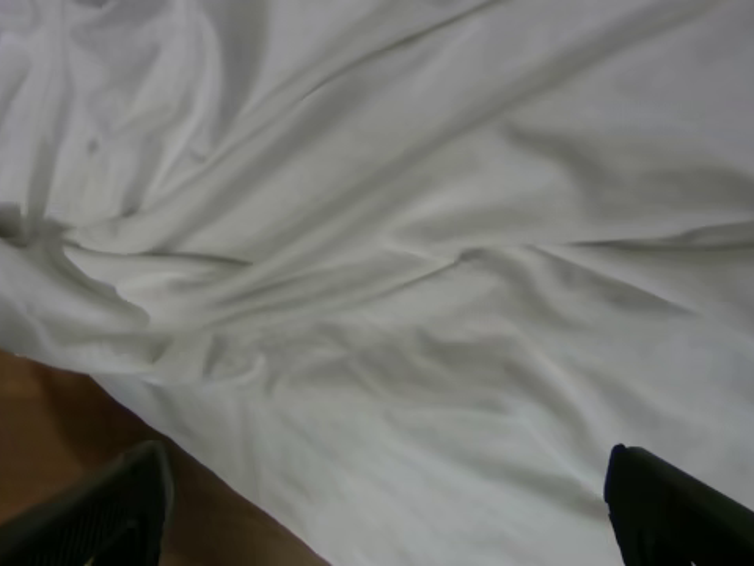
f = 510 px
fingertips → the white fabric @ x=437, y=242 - 5 inches
